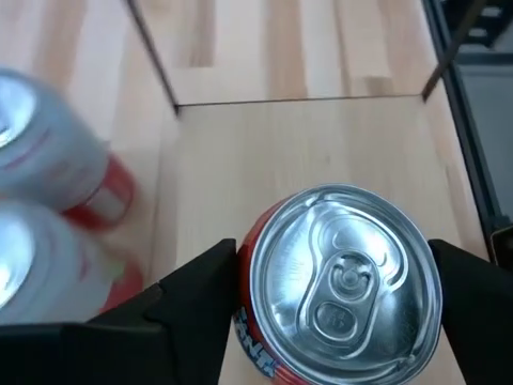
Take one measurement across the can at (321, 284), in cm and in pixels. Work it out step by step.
Real size ≈ 5.4 cm
Endpoints: (241, 284), (439, 284)
Apparent size = 439 − 241 = 198 px
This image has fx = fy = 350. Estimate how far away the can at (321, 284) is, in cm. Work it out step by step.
Depth = focal length × real size / apparent size = 350 × 5.4 / 198 = 9.5 cm
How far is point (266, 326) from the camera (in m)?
0.089
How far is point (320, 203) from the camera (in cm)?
10.3
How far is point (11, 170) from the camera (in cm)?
17.7
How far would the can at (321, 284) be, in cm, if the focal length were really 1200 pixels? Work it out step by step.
Depth = focal length × real size / apparent size = 1200 × 5.4 / 198 = 32.7 cm
